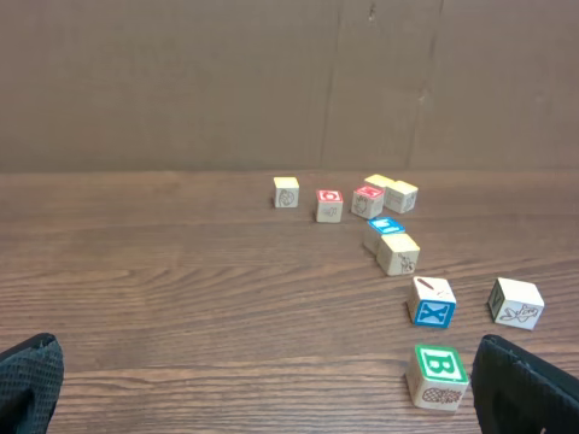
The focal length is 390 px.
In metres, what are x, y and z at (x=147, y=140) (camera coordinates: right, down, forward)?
(-0.217, -0.117, 0.584)

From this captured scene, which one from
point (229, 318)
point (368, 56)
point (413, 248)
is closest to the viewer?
point (229, 318)

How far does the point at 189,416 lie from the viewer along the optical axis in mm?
254

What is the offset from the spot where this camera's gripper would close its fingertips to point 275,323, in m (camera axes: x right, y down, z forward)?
(-0.005, 0.057, 0.240)

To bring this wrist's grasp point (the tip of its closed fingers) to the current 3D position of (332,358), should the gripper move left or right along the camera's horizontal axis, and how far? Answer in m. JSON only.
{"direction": "right", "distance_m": 0.040}

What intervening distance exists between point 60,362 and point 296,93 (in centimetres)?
53.7

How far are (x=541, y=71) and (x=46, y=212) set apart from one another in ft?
2.412

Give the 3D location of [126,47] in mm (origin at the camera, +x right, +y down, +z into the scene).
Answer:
(-223, -231, 516)

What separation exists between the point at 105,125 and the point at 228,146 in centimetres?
18.5

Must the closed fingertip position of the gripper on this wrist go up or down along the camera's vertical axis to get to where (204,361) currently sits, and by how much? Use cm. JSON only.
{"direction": "down", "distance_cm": 7.6}

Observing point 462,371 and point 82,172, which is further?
point 82,172

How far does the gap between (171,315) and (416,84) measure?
48.6 centimetres

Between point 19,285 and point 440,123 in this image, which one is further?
point 440,123

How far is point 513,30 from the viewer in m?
0.581

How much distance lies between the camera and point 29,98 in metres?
0.530

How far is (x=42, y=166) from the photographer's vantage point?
1.907ft

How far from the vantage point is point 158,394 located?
0.265 metres

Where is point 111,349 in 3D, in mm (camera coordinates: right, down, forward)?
(-139, 103, 296)

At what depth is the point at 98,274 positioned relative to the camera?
0.373 m

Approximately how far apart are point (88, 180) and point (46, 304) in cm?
27.4

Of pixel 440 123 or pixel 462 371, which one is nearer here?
pixel 462 371

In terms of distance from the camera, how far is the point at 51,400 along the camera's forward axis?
0.088 meters

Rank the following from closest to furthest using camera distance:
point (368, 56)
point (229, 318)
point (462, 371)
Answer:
point (462, 371) < point (229, 318) < point (368, 56)

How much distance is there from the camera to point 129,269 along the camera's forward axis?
384 mm

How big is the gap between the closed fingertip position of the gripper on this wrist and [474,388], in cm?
4.9

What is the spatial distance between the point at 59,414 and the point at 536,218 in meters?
0.569

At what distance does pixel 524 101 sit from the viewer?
639 millimetres
